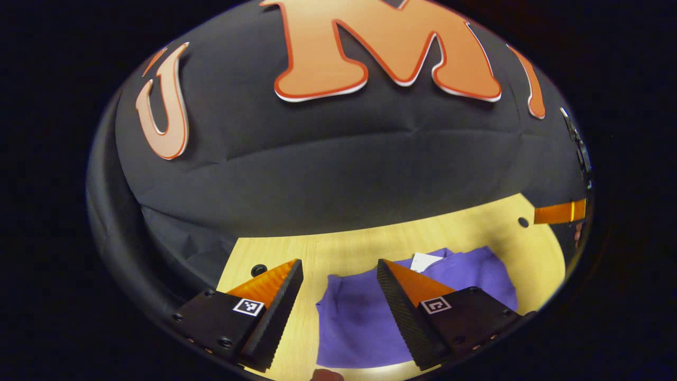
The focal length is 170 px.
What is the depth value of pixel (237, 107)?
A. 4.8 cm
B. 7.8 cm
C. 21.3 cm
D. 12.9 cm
C
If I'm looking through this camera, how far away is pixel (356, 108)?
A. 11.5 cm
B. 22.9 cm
B
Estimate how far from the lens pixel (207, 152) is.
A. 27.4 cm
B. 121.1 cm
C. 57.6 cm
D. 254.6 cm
A
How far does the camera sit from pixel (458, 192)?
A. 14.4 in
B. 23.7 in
A
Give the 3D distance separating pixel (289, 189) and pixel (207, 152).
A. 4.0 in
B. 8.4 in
B
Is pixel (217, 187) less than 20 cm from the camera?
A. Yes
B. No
B
